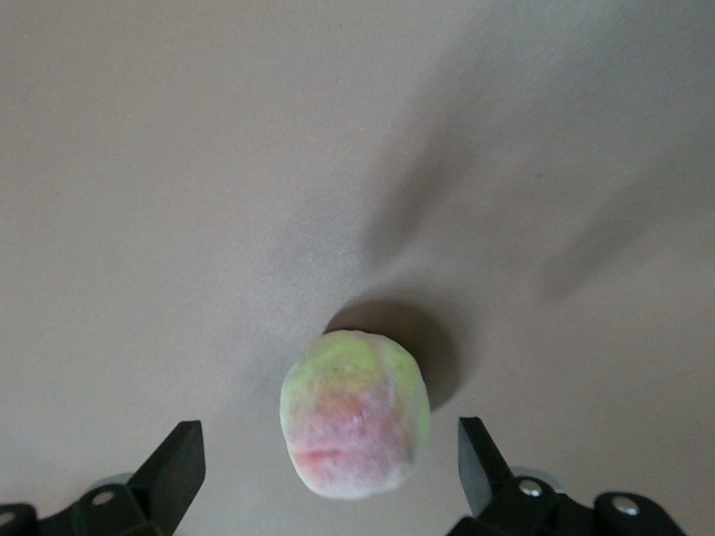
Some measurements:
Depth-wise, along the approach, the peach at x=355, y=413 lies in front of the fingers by 13 millimetres.
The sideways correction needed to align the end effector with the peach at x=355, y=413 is 9 millimetres right.
